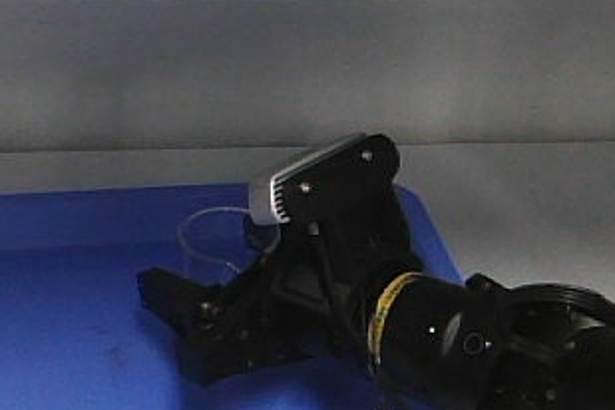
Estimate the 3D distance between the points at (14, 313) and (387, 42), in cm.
35.9
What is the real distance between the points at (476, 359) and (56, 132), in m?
0.46
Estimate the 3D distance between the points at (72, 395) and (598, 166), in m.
0.46
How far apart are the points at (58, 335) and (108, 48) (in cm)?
26.0
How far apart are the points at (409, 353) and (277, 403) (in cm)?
12.3
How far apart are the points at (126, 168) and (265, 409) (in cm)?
28.5
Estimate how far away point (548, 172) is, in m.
0.77
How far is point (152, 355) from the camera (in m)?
0.57
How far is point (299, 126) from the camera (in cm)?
80.8
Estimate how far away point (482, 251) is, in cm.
67.2
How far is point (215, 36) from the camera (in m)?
0.77
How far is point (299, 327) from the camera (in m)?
0.49
